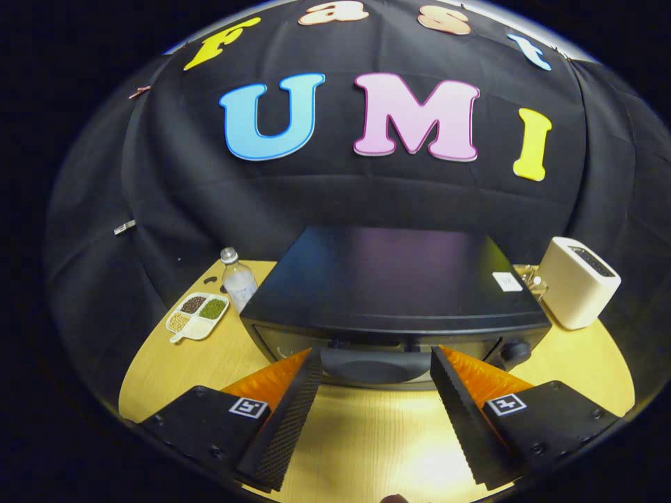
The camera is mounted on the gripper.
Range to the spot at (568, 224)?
58 centimetres
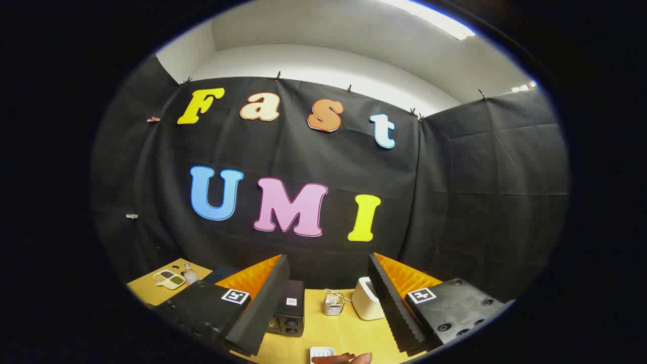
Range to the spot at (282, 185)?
80 centimetres
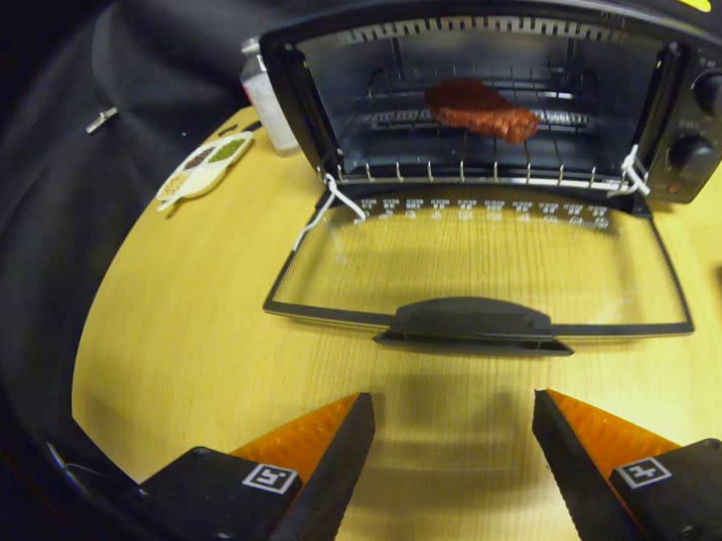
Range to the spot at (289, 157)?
37 centimetres
